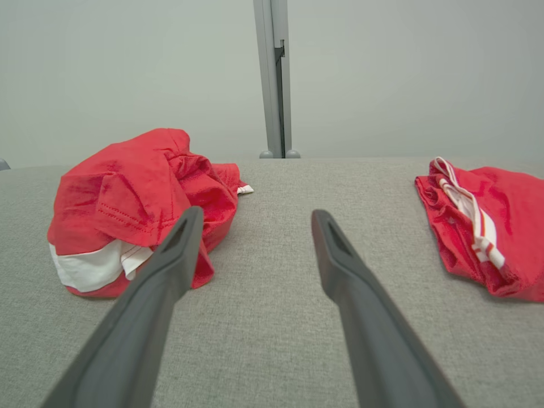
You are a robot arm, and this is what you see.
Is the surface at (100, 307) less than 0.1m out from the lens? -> no
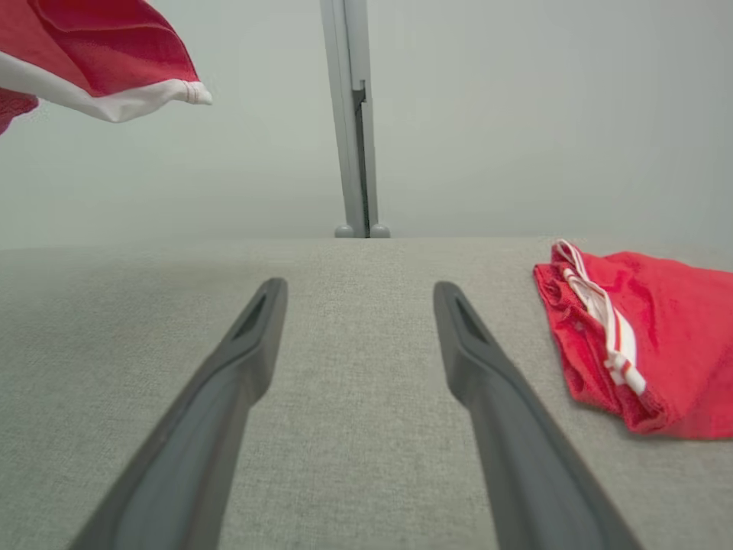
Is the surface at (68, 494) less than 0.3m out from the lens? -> yes
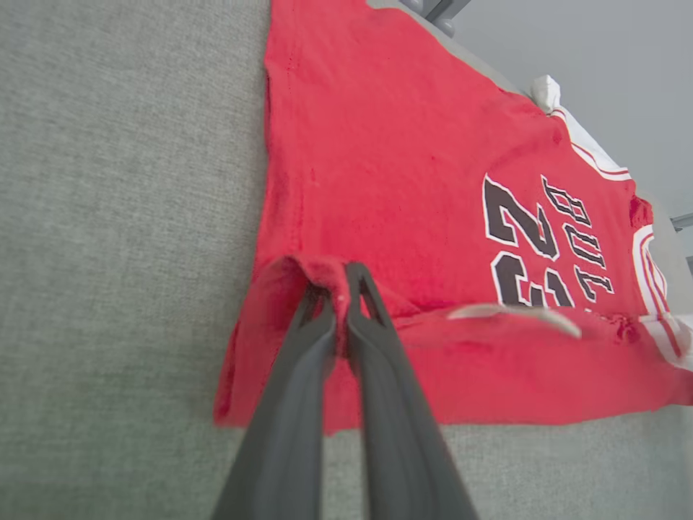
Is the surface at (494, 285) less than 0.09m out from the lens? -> no
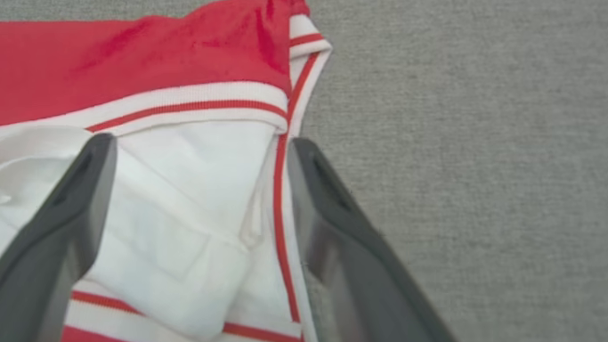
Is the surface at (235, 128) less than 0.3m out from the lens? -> yes
